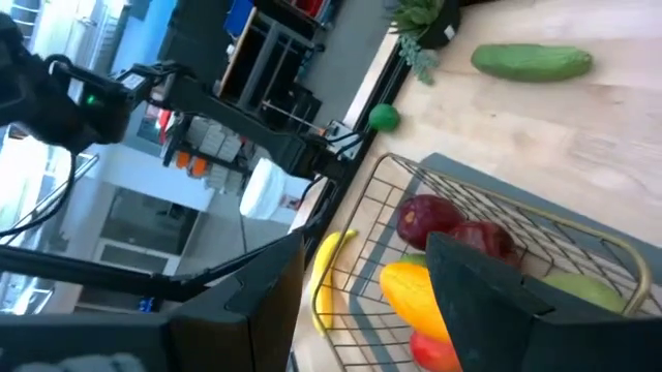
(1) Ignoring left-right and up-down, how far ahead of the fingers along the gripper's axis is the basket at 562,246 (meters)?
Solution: 0.177
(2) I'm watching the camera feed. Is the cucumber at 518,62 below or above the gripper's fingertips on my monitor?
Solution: above
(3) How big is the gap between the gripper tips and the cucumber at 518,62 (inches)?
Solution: 15.1
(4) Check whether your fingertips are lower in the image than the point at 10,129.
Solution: yes
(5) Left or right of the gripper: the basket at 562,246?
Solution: right
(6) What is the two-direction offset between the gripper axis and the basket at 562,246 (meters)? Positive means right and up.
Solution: (0.205, -0.105)
